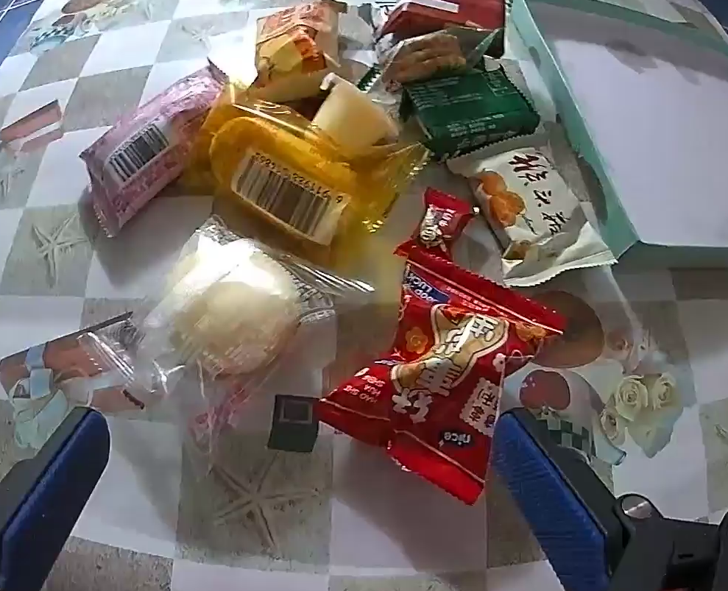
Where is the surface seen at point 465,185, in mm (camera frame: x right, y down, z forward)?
(57, -60, 239)

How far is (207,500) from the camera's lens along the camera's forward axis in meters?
0.171

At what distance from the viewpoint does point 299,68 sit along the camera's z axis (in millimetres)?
228

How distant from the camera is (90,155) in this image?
20.7cm

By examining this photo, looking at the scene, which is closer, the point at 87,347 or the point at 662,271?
the point at 87,347

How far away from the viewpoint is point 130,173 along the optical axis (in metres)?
0.200

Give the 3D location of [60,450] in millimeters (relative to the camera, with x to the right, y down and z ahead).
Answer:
(-63, 34, 77)

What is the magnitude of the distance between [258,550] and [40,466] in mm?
120

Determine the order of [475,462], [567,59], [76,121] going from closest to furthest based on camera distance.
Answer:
[475,462] → [76,121] → [567,59]

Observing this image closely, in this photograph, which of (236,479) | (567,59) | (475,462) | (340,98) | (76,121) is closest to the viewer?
(475,462)

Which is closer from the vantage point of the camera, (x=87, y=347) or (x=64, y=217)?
(x=87, y=347)

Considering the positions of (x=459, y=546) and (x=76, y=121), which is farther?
(x=76, y=121)

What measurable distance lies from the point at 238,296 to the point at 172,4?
0.999 ft

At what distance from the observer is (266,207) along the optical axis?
0.193m

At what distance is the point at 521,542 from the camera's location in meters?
0.168

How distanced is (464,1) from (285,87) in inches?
4.95

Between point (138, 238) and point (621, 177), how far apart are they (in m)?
0.290

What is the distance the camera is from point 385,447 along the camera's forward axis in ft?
0.546

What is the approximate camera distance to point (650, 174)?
0.250 meters

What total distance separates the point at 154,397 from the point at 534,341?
0.545 feet

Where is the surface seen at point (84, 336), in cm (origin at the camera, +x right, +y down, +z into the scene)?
(-14.0, 2.2, 19.7)

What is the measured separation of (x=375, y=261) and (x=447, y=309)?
0.058 m

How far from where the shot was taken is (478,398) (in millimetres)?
154
